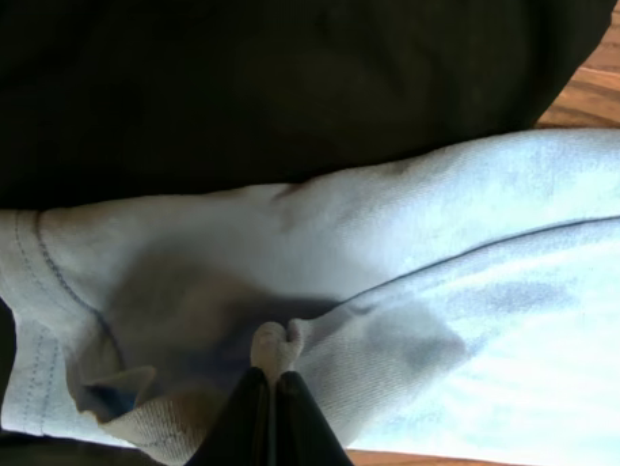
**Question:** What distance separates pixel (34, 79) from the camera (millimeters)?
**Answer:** 140 millimeters

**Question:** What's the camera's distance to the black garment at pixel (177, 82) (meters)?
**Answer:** 0.148 meters

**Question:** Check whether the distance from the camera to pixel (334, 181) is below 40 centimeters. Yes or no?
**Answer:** Yes

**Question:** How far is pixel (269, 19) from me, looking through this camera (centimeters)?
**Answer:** 13.9 centimeters

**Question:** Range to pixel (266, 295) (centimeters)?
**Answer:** 16.9 centimeters

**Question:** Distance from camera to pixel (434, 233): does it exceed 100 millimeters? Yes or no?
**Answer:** Yes

